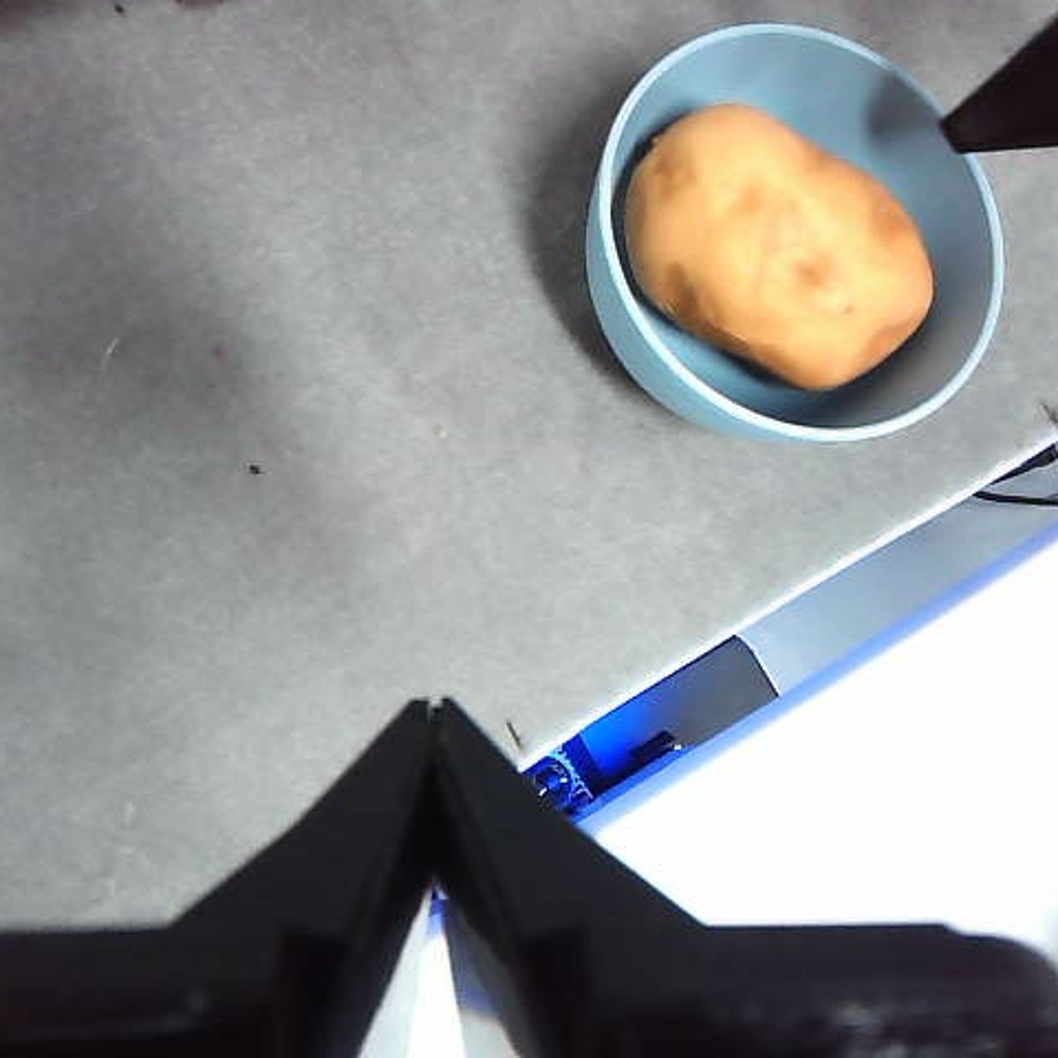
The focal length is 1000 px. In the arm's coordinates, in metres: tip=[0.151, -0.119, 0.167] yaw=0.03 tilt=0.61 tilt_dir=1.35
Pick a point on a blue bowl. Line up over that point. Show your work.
Blue bowl: at (818, 82)
Going straight down, the gripper lands at: (338, 767)
Gap right in the image ≈ 0.131 m
Gap up in the image ≈ 0.191 m
Image right, in the arm's axes = (cos(yaw), sin(yaw)) = (cos(0.03), sin(0.03)) = (1.000, 0.030)
Image up, in the arm's axes = (-sin(yaw), cos(yaw)) = (-0.030, 1.000)
Move = gap right × image right + gap up × image up = 0.131 × (1.000, 0.030) + 0.191 × (-0.030, 1.000) = (0.125, 0.195) m
Goal = tip + move = (0.151, -0.119) + (0.125, 0.195) = (0.276, 0.076) m
Length of the move = √(0.125² + 0.195²) = 0.232 m
Lined up to begin with (within 0.02 m)? 0.232 ≥ 0.02, so no
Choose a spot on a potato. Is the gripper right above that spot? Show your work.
Potato: at (770, 243)
Going straight down, the gripper lands at: (338, 767)
Gap right in the image ≈ 0.106 m
Gap up in the image ≈ 0.133 m
Image right, in the arm's axes = (cos(yaw), sin(yaw)) = (cos(0.03), sin(0.03)) = (1.000, 0.030)
Image up, in the arm's axes = (-sin(yaw), cos(yaw)) = (-0.030, 1.000)
Move = gap right × image right + gap up × image up = 0.106 × (1.000, 0.030) + 0.133 × (-0.030, 1.000) = (0.102, 0.136) m
Goal = tip + move = (0.151, -0.119) + (0.102, 0.136) = (0.253, 0.017) m
Length of the move = √(0.102² + 0.136²) = 0.170 m
Lined up (within 0.02 m)? 0.170 ≥ 0.02, so no
